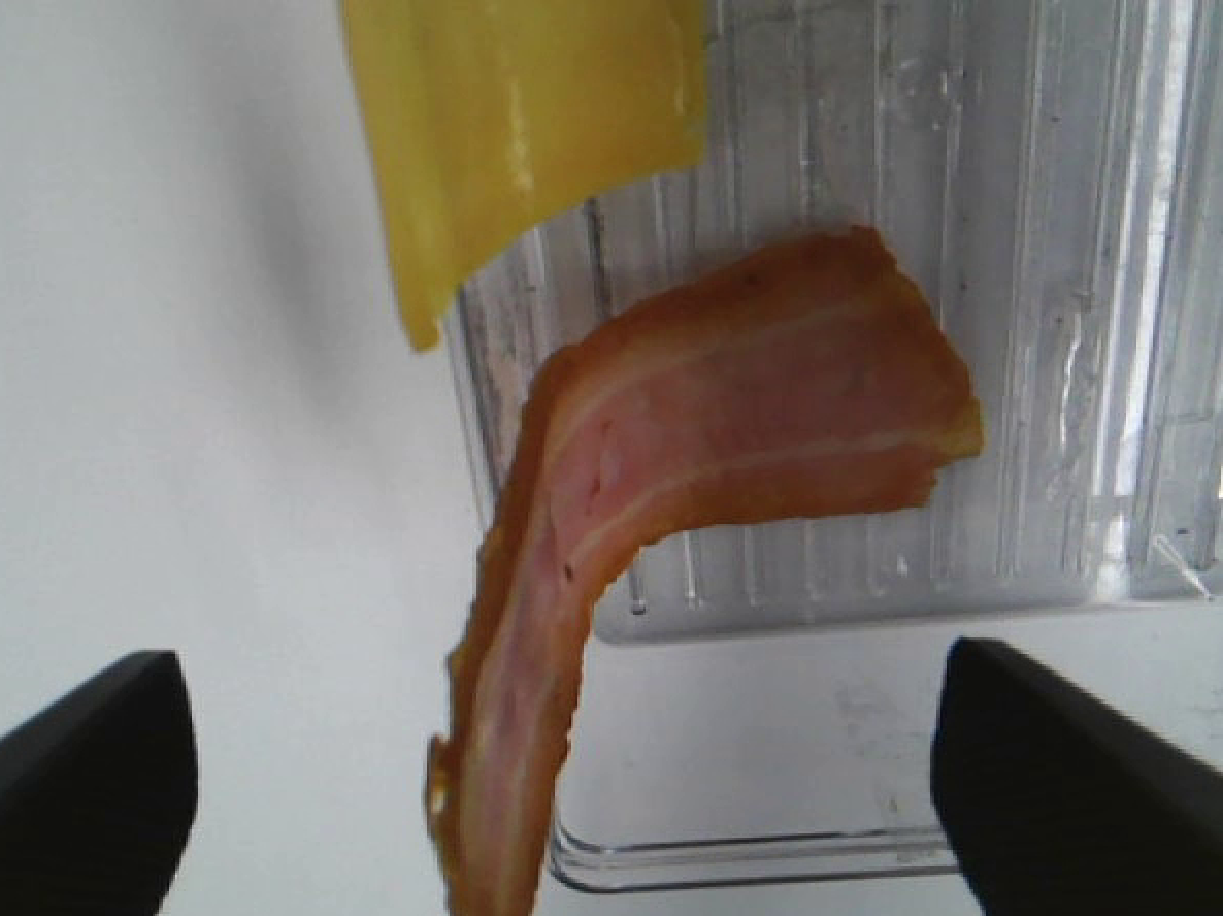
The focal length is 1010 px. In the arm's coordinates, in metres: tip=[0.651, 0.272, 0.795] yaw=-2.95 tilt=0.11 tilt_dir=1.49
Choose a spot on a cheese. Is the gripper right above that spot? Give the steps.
Cheese: pixel (508, 106)
Going straight down, the gripper lands at: (565, 609)
Gap right in the image ≈ -0.008 m
Gap up in the image ≈ 0.065 m
Image right, in the arm's axes = (cos(yaw), sin(yaw)) = (cos(-2.95), sin(-2.95)) = (-0.982, -0.190)
Image up, in the arm's axes = (-sin(yaw), cos(yaw)) = (0.190, -0.982)
Move = gap right * image right + gap up * image up = -0.008 * (-0.982, -0.190) + 0.065 * (0.190, -0.982) = (0.020, -0.062) m
Target = tip + move = (0.651, 0.272) + (0.020, -0.062) = (0.671, 0.210) m
Distance to move = sqrt(0.020^2 + (-0.062)^2) = 0.065 m
Lined up (within 0.02 m)? 0.065 >= 0.02, so no
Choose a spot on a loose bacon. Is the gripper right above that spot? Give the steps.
Loose bacon: pixel (712, 442)
Going straight down, the gripper lands at: (565, 609)
Gap right in the image ≈ 0.024 m
Gap up in the image ≈ 0.009 m
Image right, in the arm's axes = (cos(yaw), sin(yaw)) = (cos(-2.95), sin(-2.95)) = (-0.982, -0.190)
Image up, in the arm's axes = (-sin(yaw), cos(yaw)) = (0.190, -0.982)
Move = gap right * image right + gap up * image up = 0.024 * (-0.982, -0.190) + 0.009 * (0.190, -0.982) = (-0.022, -0.013) m
Target = tip + move = (0.651, 0.272) + (-0.022, -0.013) = (0.629, 0.259) m
Distance to move = sqrt((-0.022)^2 + (-0.013)^2) = 0.026 m
Lined up (within 0.02 m)? 0.026 >= 0.02, so no
